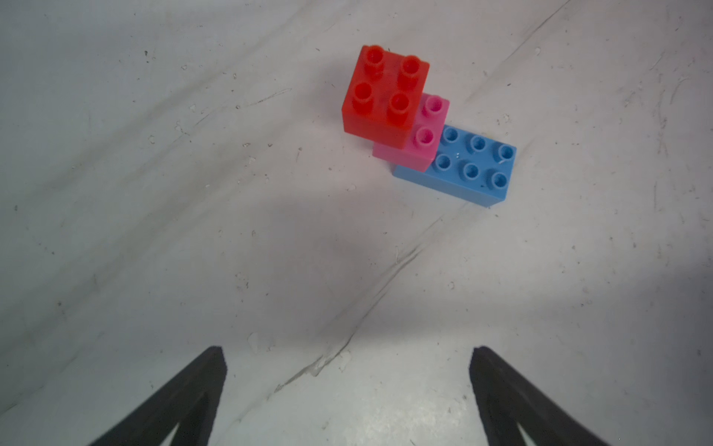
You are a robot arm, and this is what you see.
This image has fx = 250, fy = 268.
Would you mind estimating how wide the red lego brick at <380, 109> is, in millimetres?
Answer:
about 31 millimetres
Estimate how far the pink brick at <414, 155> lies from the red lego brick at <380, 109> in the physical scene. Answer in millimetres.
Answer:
about 30 millimetres
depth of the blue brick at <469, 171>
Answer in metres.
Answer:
about 0.143 metres
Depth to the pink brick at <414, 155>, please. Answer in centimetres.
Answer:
about 12.6 centimetres
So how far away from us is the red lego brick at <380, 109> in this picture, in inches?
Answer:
about 4.3 inches
